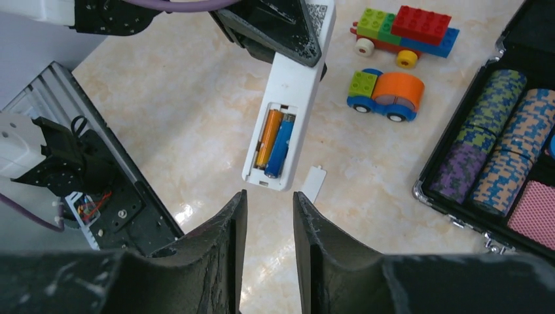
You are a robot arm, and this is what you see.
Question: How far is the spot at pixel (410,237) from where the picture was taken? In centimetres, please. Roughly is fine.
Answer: ~36 cm.

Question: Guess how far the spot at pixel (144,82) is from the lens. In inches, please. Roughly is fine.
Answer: ~21 in.

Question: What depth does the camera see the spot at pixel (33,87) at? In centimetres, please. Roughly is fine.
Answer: ~59 cm.

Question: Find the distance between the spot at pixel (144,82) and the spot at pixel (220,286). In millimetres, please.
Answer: ~542 mm.

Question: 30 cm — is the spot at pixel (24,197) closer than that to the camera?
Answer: No.

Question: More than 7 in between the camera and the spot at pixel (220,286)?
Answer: No.

